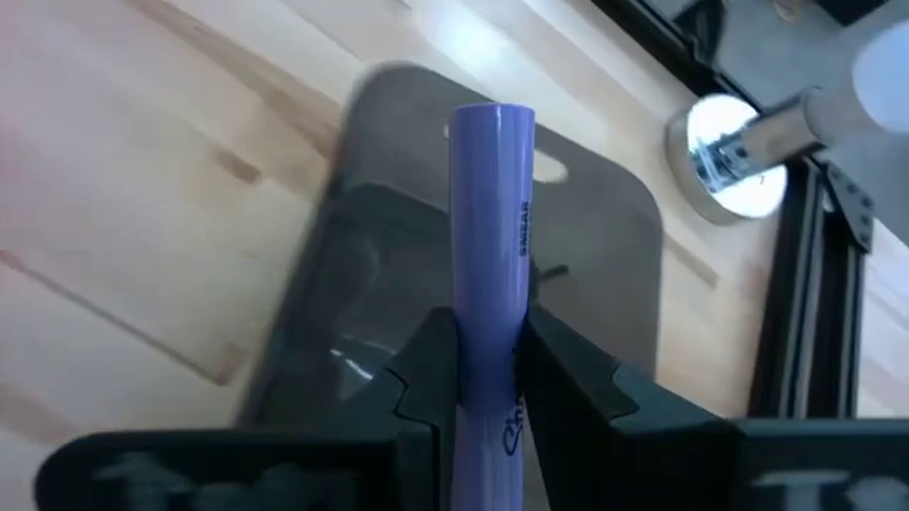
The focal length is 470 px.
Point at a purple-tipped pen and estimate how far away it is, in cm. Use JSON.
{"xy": [490, 128], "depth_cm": 8.7}
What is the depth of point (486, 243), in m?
0.090
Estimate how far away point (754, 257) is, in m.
0.346
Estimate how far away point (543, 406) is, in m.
0.087
